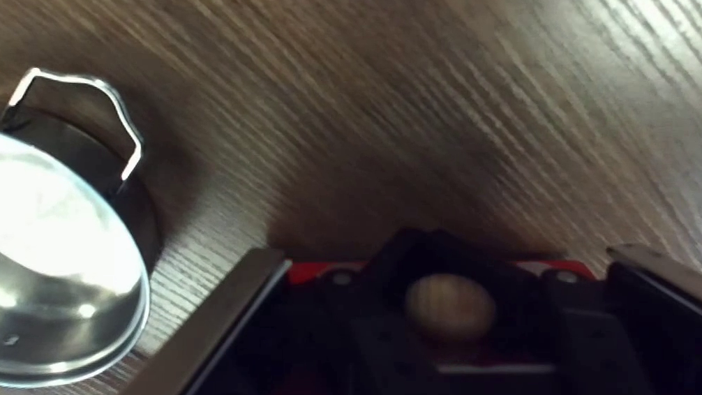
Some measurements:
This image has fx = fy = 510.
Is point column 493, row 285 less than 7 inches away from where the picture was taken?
Yes

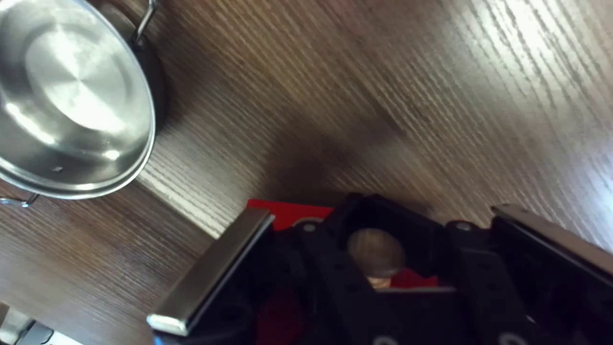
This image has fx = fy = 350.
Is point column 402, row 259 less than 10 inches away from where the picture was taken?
Yes

